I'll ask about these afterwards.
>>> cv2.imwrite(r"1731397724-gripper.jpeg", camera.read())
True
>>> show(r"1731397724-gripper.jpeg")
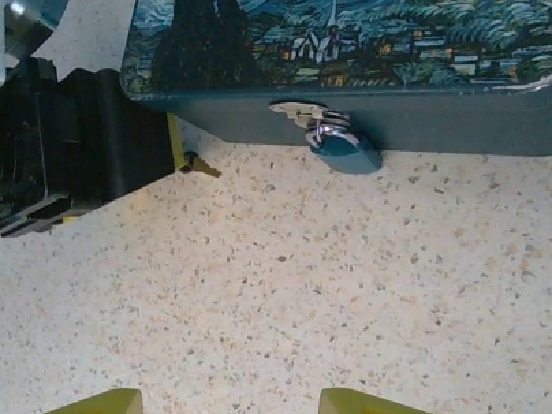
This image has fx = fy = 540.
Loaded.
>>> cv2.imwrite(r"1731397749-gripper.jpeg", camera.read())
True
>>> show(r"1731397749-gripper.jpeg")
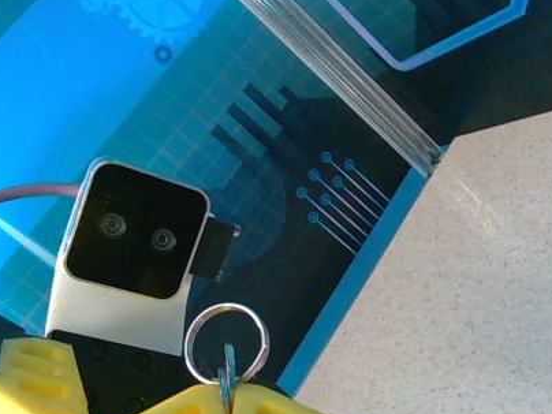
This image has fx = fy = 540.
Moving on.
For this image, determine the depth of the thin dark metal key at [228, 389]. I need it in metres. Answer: 0.086
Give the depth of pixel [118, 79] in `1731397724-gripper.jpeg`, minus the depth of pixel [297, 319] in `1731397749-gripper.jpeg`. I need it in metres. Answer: -0.594
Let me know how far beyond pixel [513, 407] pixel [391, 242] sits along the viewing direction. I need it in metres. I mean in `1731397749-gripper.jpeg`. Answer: 0.338
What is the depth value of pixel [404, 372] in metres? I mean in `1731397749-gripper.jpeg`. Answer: 0.596
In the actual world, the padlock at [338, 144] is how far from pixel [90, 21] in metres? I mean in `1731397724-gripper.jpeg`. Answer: 0.240
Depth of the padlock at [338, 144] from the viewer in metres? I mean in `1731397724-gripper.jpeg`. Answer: 0.224
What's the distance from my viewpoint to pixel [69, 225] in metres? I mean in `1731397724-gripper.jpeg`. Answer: 0.339
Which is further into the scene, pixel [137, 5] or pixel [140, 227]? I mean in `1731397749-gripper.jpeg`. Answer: pixel [137, 5]
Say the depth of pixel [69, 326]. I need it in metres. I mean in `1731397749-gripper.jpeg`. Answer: 0.172
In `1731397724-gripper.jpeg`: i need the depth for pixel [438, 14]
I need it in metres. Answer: 0.168
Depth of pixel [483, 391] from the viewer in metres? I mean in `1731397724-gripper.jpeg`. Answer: 0.209
